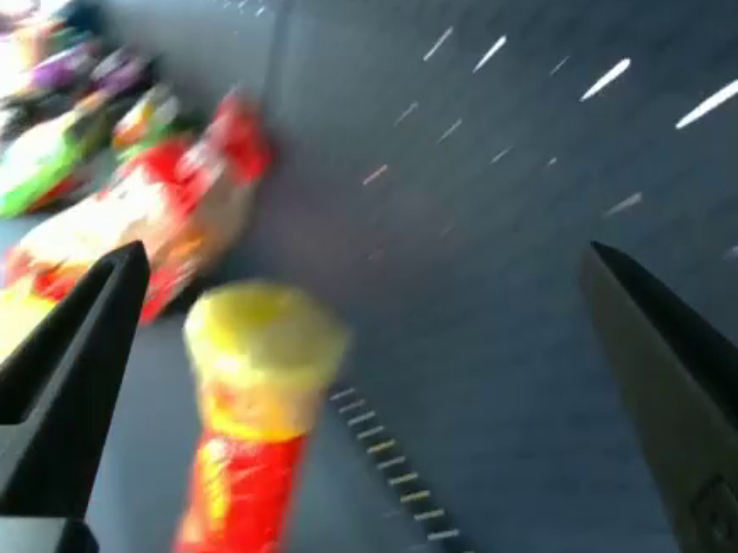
Q1. Could you figure out which of the blurred red can at (251, 418) and the point at (684, 465) is farther away?
A1. The blurred red can at (251, 418).

Q2. What's the distance to the point at (703, 536) from the camera position? Round it.
A2. About 0.09 m.

Q3. From the camera, how far is the point at (477, 311)? Round it.
A3. About 0.36 m.

Q4. How far is the point at (175, 435) from where the picture was taken? Round it.
A4. About 0.45 m.

Q5. Verify: the point at (358, 277) has smaller depth from the camera than the point at (560, 424). Return a boolean.
A5. False

